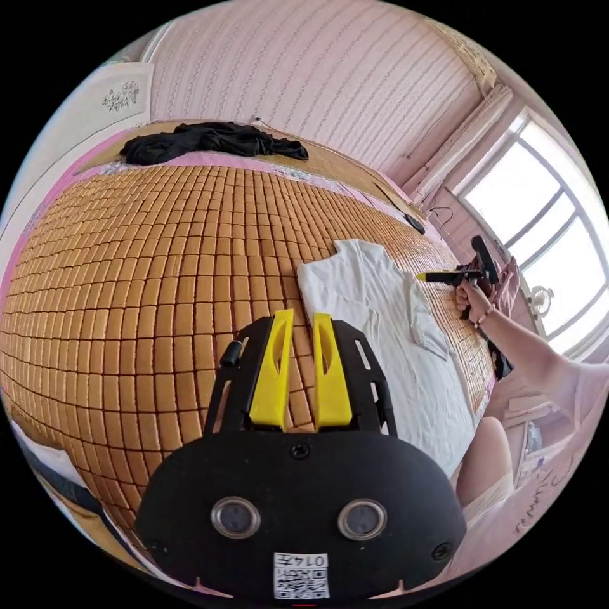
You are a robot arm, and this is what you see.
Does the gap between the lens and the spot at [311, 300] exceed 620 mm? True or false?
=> false
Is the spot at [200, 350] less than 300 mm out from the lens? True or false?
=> true
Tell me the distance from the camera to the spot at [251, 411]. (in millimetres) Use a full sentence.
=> The distance between the lens and the spot at [251, 411] is 62 mm.
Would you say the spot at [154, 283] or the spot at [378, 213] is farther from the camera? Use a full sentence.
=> Seen from the camera, of the spot at [154, 283] and the spot at [378, 213] the further one is the spot at [378, 213].
